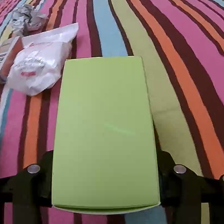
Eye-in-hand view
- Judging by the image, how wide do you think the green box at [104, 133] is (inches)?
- 1.9in.
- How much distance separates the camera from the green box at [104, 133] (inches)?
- 3.1in.
